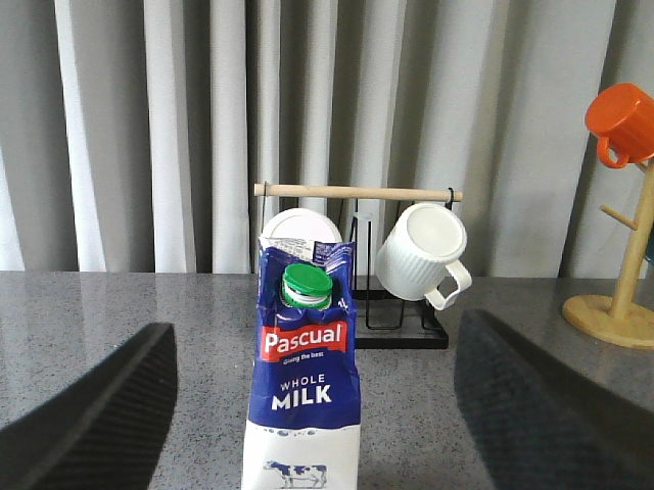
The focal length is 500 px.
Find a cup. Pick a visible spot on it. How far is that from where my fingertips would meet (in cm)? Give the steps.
Where the fingertips would meet: at (325, 367), depth ≈ 11.6 cm
Cup: at (423, 247), depth ≈ 52.9 cm
Forward = object depth − fingertip depth = 52.9 − 11.6 = 41.3 cm
Right of the fingertips ≈ 10.2 cm
Down from the fingertips ≈ -0.9 cm
Total distance = √(forward² + right² + down²) = √(41.3² + 10.2² + (-0.9)²) = 42.6 cm
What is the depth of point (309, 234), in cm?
51.3
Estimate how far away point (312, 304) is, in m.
0.291
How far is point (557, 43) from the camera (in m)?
0.701
